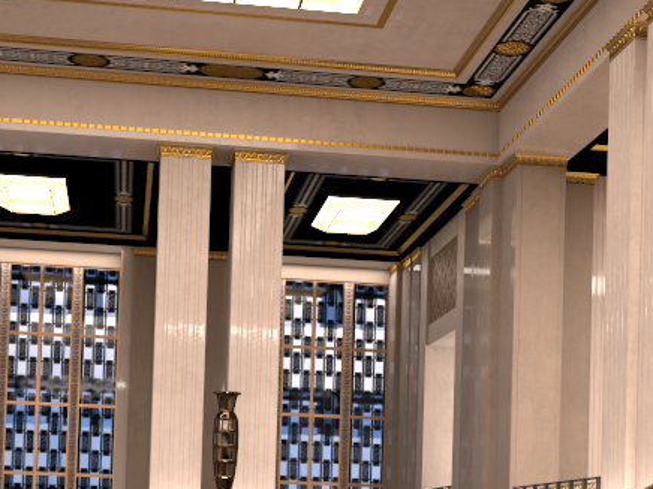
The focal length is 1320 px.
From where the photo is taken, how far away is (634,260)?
45.2ft

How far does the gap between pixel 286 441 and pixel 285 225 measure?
446 cm

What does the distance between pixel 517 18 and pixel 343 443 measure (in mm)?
11362

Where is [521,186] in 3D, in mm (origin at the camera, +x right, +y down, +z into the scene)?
(2705, -778, 18790)

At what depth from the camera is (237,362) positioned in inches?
723

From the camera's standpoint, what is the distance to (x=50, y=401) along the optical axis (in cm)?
2504

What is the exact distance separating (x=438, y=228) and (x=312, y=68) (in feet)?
18.4

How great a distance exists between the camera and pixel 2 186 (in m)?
21.2

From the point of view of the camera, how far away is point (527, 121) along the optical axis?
1808 centimetres

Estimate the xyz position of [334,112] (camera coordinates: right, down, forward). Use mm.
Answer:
(111, -1801, 19165)

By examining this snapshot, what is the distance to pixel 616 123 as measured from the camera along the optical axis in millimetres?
14570

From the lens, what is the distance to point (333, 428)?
25768 millimetres

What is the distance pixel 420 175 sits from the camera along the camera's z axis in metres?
20.0

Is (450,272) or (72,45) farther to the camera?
(450,272)

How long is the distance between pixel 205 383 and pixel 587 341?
841 centimetres

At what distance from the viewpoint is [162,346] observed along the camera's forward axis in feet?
59.9

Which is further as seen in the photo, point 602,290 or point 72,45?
point 602,290

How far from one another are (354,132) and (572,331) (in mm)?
4224

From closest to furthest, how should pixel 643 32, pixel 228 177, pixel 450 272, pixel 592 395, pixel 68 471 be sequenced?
1. pixel 643 32
2. pixel 592 395
3. pixel 228 177
4. pixel 450 272
5. pixel 68 471

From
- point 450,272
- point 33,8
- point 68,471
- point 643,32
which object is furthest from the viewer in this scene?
point 68,471

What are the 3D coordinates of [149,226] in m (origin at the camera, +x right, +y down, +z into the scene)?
(-3.15, -0.30, 23.82)

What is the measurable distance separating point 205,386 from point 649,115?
1312 cm

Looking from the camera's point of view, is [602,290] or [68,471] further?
[68,471]
